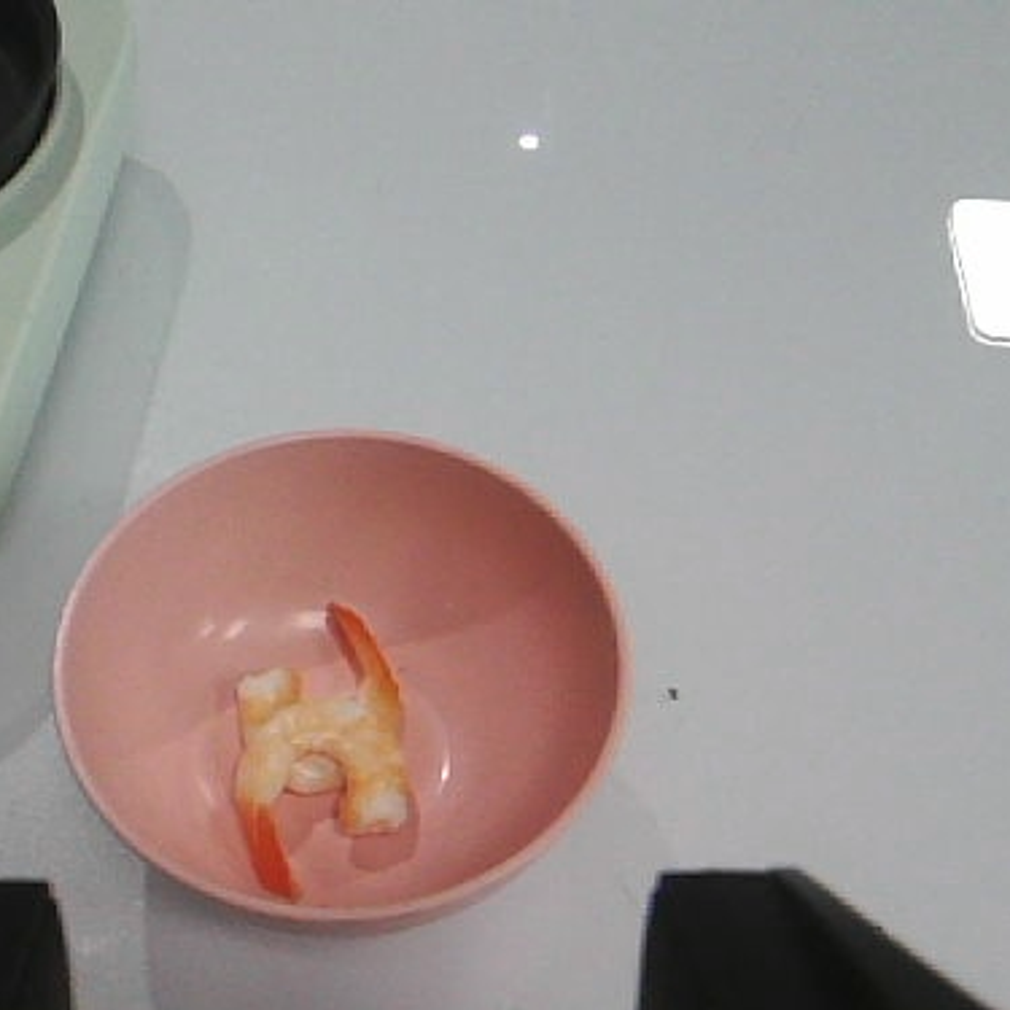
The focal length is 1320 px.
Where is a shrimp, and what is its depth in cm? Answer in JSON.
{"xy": [300, 739], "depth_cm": 34.3}
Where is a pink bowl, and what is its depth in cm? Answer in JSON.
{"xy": [211, 585], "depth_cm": 35.6}
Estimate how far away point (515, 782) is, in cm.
33.3
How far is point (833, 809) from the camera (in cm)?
35.2
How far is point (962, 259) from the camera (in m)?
0.467
